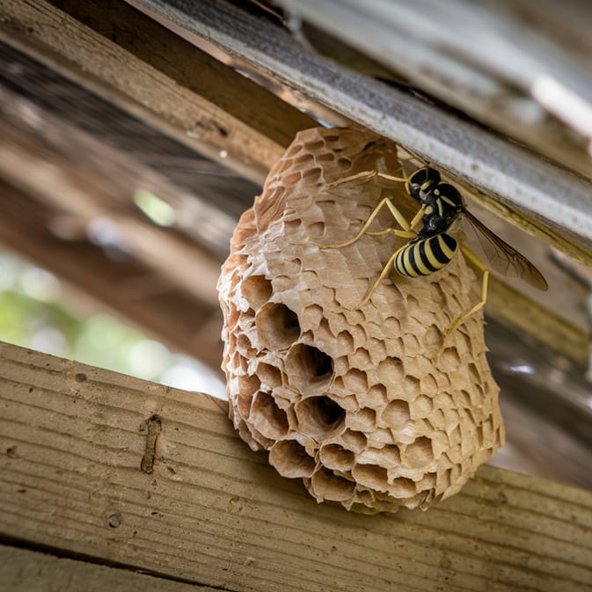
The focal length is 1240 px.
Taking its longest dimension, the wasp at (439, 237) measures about 3.2 centimetres.
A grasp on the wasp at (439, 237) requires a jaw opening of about 2.0 centimetres.
